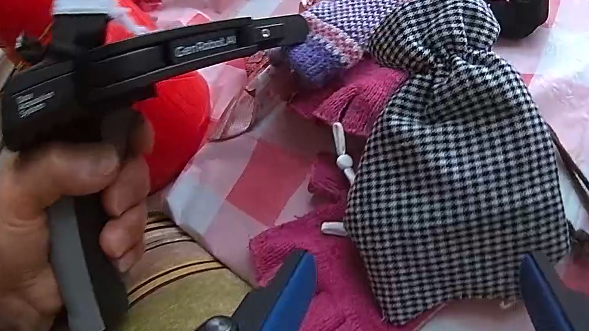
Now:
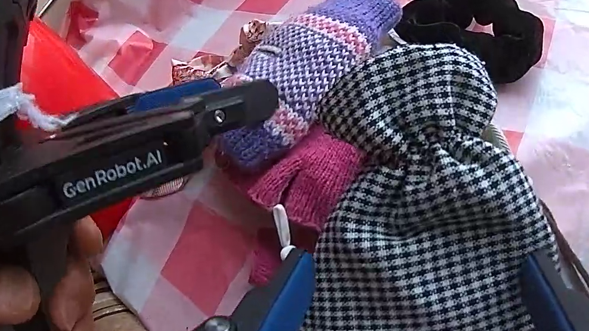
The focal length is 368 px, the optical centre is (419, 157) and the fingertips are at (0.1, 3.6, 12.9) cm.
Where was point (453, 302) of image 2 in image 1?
[470, 173]
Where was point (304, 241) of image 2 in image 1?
[357, 148]
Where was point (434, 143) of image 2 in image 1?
[452, 54]
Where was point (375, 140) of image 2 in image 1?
[411, 54]
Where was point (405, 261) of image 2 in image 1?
[433, 139]
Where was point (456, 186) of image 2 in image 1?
[471, 85]
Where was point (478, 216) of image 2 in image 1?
[488, 108]
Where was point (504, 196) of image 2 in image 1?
[507, 93]
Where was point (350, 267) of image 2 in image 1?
[393, 148]
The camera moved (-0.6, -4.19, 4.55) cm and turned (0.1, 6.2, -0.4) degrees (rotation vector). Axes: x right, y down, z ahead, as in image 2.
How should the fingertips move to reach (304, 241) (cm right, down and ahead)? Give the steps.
Match in image 1: (357, 148)
Lens distortion: small
Corrected for the turn = (357, 148) rotated by (-0.1, -6.2, 0.4) degrees = (315, 148)
Disparity in y = 148 - 241 = -93 px
Pixels from centre = 148 - 157 = -9 px
Depth = (focal length × move down - pixels from centre × move ahead) / disparity = (368 × (-4.19) - (-9) × 4.55) / (-93) = (-1541.92 - (-40.95)) / (-93) = -1500.97 / (-93) = 16.1 cm
Right of the camera ≈ -5.3 cm
Down from the camera ≈ 3.9 cm
From the fingertips = (right, down, depth) - fingertips = (-5.3, 3.9, 16.1) - (0.1, 3.6, 12.9) = (-5.4, 0.3, 3.2) cm
Between the fingers? no
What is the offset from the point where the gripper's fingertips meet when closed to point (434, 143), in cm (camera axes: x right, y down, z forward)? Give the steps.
Match in image 1: (452, 54)
Lens distortion: small
Corrected for the turn = (452, 54) rotated by (-0.1, -6.2, 0.4) degrees = (413, 55)
Disparity in y = 55 - 143 = -88 px
Pixels from centre = 55 - 157 = -102 px
Depth = (focal length × move down - pixels from centre × move ahead) / disparity = (368 × (-4.19) - (-102) × 4.55) / (-88) = (-1541.92 - (-464.1)) / (-88) = -1077.82 / (-88) = 12.2 cm
Right of the camera = (x - centre x) × depth / focal length = (434 - 419) × 12.2 / 368 = 0.5 cm
Down from the camera = (y - centre y) × depth / focal length = (143 - 157) × 12.2 / 368 = -0.5 cm
From the fingertips = (right, down, depth) - fingertips = (0.5, -0.5, 12.2) - (0.1, 3.6, 12.9) = (0.4, -4.1, -0.7) cm
Between the fingers? no
